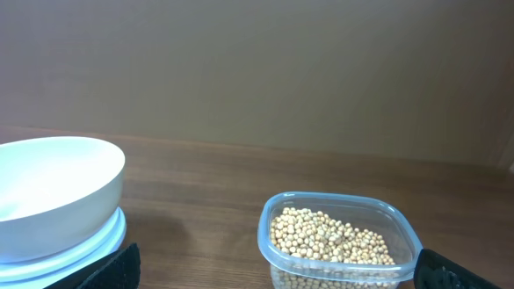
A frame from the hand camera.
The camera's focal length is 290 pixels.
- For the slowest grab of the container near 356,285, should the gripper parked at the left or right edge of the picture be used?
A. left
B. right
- A.
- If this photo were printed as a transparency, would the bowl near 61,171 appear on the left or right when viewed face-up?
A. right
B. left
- B.
